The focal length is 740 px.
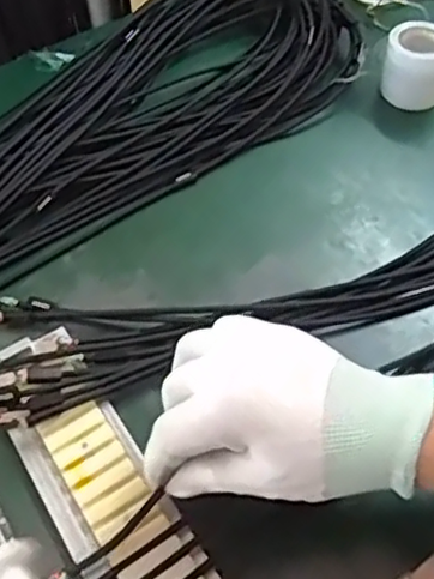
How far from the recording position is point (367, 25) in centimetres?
63.3

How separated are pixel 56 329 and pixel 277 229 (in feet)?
0.538

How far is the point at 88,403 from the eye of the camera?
0.431 m

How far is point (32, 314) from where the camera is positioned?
0.473m

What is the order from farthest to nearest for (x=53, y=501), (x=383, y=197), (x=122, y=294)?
1. (x=383, y=197)
2. (x=122, y=294)
3. (x=53, y=501)

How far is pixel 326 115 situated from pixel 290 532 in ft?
1.040

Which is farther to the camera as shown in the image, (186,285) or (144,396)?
(186,285)

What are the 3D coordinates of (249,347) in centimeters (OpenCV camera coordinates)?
(1.7, 2.8, 37.9)

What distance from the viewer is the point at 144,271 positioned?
0.491m

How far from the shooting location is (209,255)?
50.3cm

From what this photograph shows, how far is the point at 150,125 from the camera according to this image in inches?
21.80

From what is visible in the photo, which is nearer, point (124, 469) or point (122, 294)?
point (124, 469)

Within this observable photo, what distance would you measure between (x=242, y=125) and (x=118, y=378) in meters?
0.225

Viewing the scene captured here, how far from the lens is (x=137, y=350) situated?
0.453m

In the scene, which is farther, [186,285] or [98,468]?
[186,285]

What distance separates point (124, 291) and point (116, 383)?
0.213ft

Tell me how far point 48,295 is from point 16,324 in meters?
0.027

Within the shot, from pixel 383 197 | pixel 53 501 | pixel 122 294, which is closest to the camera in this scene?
pixel 53 501

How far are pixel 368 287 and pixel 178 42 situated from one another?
0.931 ft

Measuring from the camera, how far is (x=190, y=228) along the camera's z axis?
514 millimetres

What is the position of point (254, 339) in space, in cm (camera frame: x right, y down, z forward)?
(1.9, 2.5, 38.4)

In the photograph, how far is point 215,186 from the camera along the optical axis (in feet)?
1.748

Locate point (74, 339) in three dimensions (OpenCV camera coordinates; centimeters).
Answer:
(-8.6, 2.9, 45.4)
